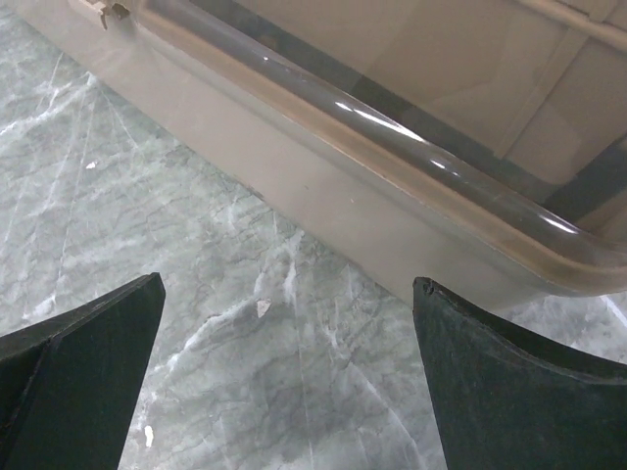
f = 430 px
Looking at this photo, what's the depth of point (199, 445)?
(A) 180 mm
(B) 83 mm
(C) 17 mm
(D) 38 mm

A

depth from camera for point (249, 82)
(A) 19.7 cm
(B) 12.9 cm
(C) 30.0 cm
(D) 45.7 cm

B

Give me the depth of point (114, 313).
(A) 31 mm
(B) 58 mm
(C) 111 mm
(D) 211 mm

C

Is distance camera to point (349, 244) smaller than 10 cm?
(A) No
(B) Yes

A

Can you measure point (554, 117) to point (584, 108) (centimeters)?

0.7 cm

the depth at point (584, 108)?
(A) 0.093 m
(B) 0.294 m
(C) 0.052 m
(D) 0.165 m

A

